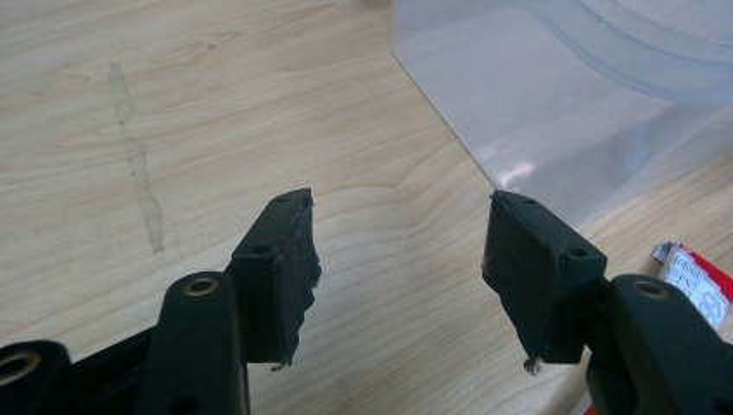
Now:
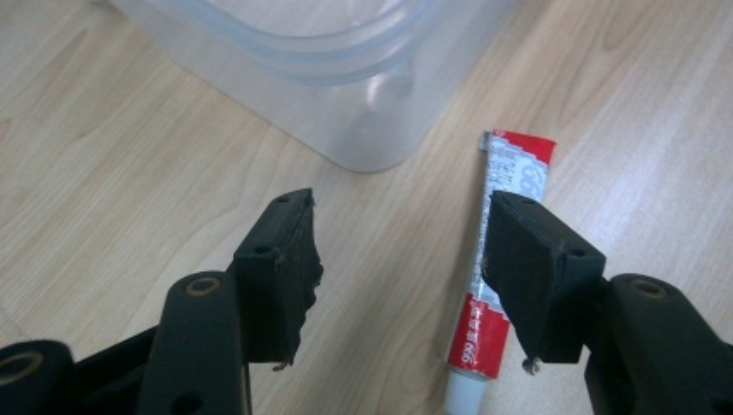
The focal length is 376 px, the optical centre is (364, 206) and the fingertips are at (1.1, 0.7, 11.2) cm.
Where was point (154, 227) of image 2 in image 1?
[312, 165]
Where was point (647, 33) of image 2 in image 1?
out of view
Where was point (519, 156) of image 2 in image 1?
[703, 280]
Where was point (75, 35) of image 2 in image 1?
[323, 4]
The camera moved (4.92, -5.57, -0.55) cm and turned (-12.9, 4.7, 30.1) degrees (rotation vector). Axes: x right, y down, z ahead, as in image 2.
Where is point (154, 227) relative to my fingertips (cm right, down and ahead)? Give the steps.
Same point in image 1: (312, 165)
Lens distortion: small
Corrected for the turn = (312, 165) rotated by (12.9, -4.7, -30.1) degrees = (241, 121)
Disparity in y = 121 - 227 = -106 px
Pixels from centre = 121 - 206 = -85 px
Depth = (focal length * move down - pixels from centre * move ahead) / disparity = (376 * (-5.57) - (-85) * (-0.55)) / (-106) = (-2094.32 - 46.75) / (-106) = -2141.07 / (-106) = 20.2 cm
Right of the camera = (x - centre x) * depth / focal length = (154 - 364) * 20.2 / 376 = -11.3 cm
Down from the camera = (y - centre y) * depth / focal length = (227 - 206) * 20.2 / 376 = 1.1 cm
From the fingertips = (right, down, depth) - fingertips = (-11.3, 1.1, 20.2) - (1.1, 0.7, 11.2) = (-12.4, 0.4, 9.0) cm
If I closed now, would that point be between the fingertips? no
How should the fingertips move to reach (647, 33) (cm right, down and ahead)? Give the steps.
Same point in image 1: out of view, so can't triangulate
Depth by eye: about 19.0 cm
Right of the camera: about 14.5 cm
Down from the camera: about -8.9 cm
From the fingertips = (right, down, depth) - fingertips = (14.5, -8.9, 19.0) - (1.1, 0.7, 11.2) = (13.4, -9.6, 7.8) cm
If I closed now, would that point be between the fingertips? no
